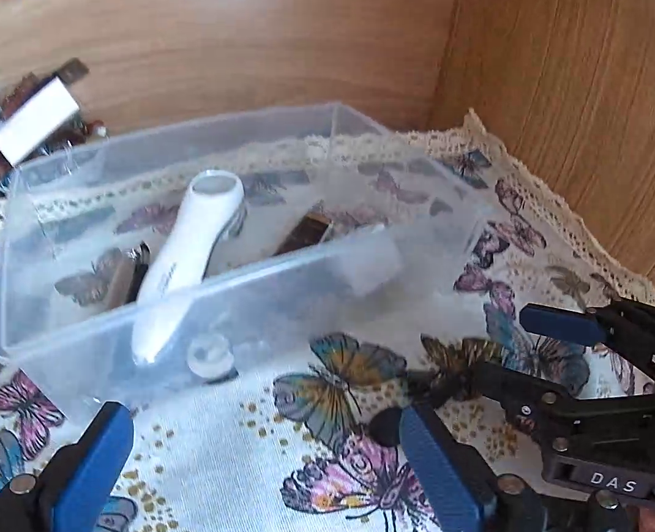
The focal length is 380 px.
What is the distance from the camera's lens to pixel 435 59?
429 millimetres

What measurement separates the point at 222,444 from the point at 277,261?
89 millimetres

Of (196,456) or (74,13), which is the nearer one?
(196,456)

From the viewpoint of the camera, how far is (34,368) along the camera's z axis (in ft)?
0.322

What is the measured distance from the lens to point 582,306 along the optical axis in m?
0.263

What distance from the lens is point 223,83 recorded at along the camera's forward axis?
34.0 centimetres

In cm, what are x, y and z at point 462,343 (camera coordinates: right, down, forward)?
(8.1, 4.3, 21.0)

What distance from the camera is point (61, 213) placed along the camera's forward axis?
0.229 m

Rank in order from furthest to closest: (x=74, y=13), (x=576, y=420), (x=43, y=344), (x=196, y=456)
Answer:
(x=74, y=13) → (x=196, y=456) → (x=576, y=420) → (x=43, y=344)

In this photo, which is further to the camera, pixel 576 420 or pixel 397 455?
pixel 397 455

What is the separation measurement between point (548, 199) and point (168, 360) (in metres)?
0.387

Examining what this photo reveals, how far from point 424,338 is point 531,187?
0.259 meters

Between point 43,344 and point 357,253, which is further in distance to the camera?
point 357,253

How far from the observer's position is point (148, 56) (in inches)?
11.13

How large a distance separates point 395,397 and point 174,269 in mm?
138

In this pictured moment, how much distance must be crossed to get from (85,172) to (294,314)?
0.190 m

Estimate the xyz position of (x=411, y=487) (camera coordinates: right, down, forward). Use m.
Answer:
(0.044, 0.103, 0.154)

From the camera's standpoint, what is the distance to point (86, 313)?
0.615 feet

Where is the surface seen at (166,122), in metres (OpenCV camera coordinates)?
(-0.156, -0.149, 0.335)

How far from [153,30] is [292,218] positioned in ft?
0.732

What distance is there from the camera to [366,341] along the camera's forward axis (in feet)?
0.693

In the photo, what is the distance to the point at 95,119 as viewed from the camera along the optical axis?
11.48 inches

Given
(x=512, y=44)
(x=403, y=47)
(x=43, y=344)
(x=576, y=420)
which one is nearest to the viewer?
(x=43, y=344)
